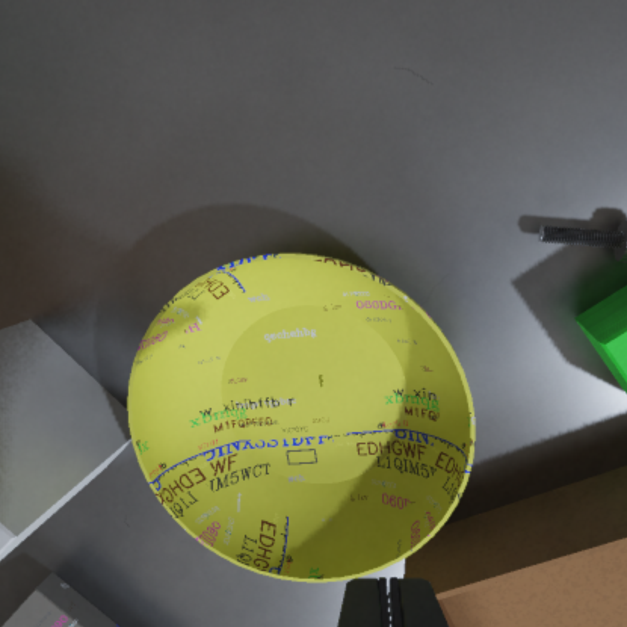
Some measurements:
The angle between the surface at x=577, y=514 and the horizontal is 90°.
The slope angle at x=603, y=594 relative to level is 0°.
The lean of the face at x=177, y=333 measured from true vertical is 31°.
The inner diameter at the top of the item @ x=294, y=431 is 5 inches.
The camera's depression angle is 73°.
